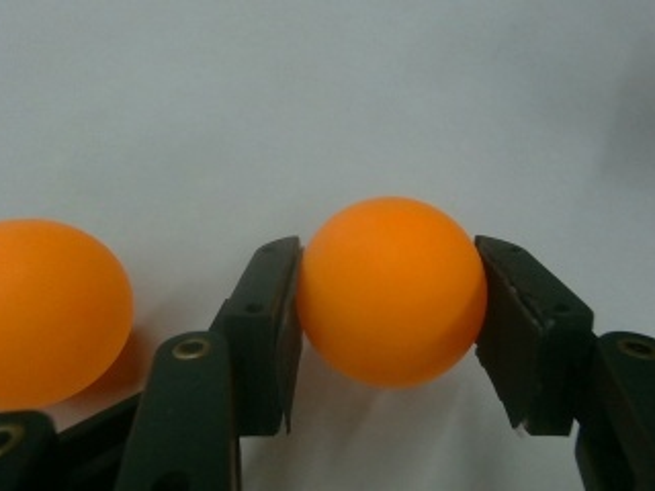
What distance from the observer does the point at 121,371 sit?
0.370 feet

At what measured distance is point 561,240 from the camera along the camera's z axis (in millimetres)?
157

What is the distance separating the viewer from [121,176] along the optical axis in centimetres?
14.5

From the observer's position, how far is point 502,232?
0.155 m

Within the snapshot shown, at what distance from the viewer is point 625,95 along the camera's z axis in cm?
21.5

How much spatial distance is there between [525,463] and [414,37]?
18.8 centimetres

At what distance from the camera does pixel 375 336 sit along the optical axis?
6.9 centimetres

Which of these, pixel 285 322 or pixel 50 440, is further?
pixel 285 322

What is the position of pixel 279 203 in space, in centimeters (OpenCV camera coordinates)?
(-1.6, -1.4, 14.8)

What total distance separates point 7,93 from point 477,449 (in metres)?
0.190

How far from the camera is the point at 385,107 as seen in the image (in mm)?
182

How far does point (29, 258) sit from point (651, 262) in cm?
18.9

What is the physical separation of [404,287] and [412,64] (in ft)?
0.535

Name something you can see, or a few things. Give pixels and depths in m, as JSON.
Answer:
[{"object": "orange ball", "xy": [389, 293], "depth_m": 0.068}]

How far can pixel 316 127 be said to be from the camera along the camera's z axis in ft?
0.557

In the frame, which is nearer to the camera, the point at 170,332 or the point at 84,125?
the point at 170,332

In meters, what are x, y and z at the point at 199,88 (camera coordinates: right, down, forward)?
(-0.049, -0.060, 0.173)

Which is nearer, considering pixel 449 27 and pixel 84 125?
pixel 84 125
